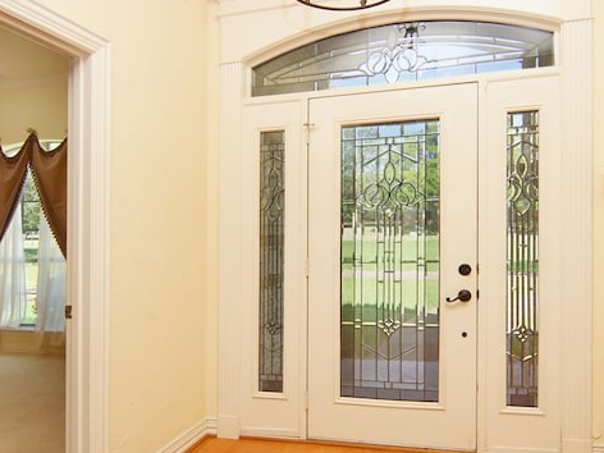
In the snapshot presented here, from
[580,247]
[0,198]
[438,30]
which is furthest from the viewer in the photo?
[0,198]

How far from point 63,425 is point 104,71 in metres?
2.39

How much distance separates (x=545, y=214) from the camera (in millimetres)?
2149

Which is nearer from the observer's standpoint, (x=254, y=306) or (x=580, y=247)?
(x=580, y=247)

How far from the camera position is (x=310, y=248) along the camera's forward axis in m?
2.60

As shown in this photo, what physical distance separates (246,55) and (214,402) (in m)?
2.31

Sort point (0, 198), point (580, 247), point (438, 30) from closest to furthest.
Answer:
point (580, 247), point (438, 30), point (0, 198)

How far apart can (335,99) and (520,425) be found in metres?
2.24

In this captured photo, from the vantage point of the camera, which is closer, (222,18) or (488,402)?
(488,402)

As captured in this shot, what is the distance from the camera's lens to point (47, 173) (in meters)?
3.85

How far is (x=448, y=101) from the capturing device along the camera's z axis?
91.3 inches

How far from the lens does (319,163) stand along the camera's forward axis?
2586 mm

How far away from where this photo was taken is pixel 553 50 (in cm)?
219

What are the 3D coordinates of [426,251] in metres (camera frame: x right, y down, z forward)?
(0.77, 0.15, 2.39)

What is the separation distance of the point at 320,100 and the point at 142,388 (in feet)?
6.44

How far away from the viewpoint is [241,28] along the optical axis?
274 cm

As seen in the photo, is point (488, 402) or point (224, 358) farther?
point (224, 358)

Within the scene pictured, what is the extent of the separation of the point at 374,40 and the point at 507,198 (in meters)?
1.32

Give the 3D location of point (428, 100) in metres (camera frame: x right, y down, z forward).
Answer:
(0.77, -0.77, 2.36)

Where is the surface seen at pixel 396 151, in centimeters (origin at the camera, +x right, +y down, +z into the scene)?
(59, -47, 245)

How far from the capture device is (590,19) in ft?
6.74

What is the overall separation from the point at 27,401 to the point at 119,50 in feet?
9.27

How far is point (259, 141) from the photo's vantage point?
272 cm
